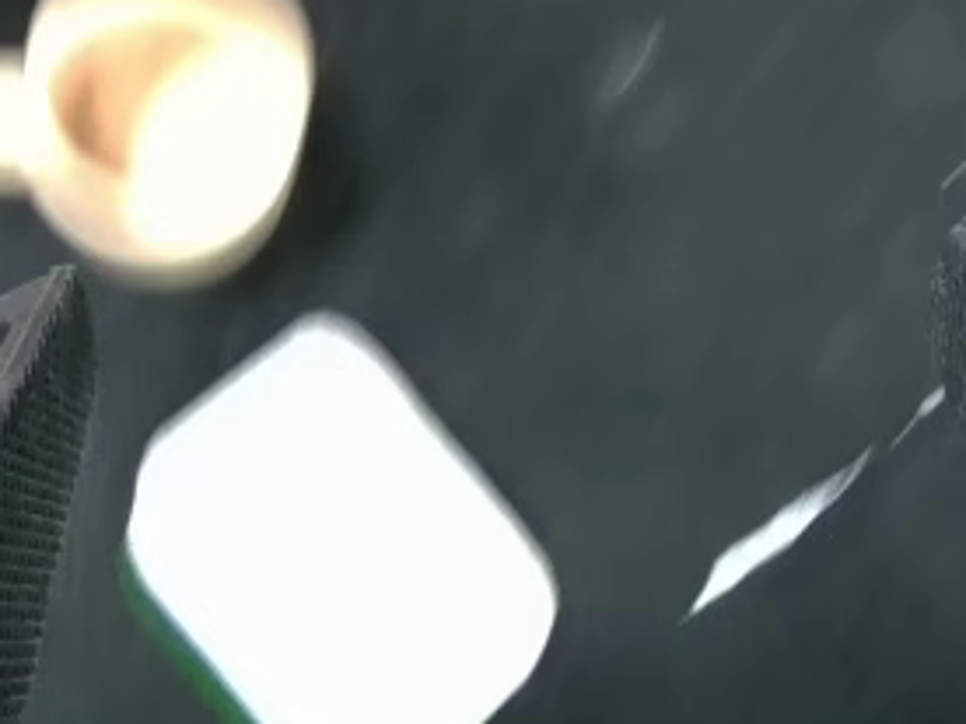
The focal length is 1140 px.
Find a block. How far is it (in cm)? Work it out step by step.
Position in the image: (341, 571)
Edges: (211, 672), (469, 462)
Span in the image = sqrt((469 - 211)^2 + (672 - 462)^2) = 333 px
True span ≈ 6.9 cm
Distance from the camera = focal length * true span / span in the image = 1140 * 6.9 / 333 = 23.6 cm
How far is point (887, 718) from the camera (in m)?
0.268
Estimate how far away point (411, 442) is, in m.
0.245
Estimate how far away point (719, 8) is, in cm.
27.9
